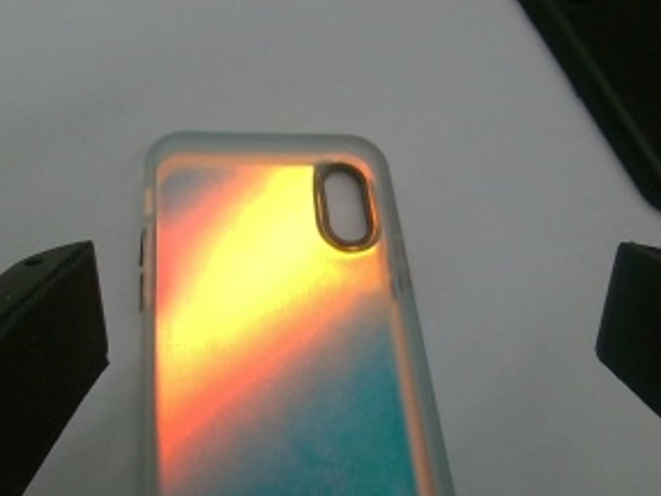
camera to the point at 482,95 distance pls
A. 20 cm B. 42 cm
A
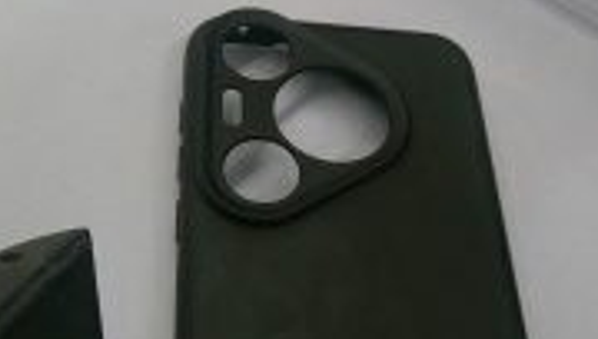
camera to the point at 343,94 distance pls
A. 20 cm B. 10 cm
A
